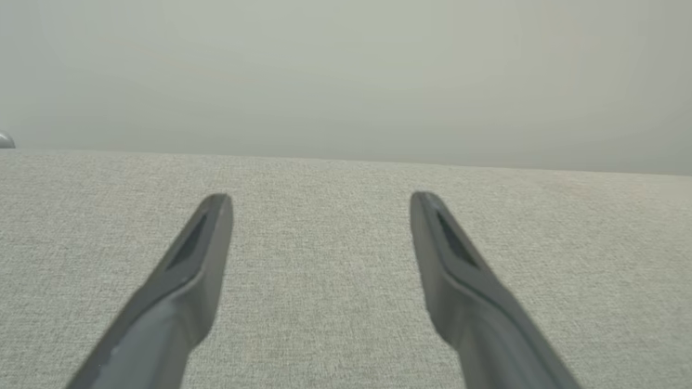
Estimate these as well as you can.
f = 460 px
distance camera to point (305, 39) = 61 centimetres.
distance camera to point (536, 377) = 7 centimetres.
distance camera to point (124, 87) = 62 centimetres.
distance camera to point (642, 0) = 63 centimetres.
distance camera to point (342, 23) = 61 centimetres.
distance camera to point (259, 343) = 25 centimetres.
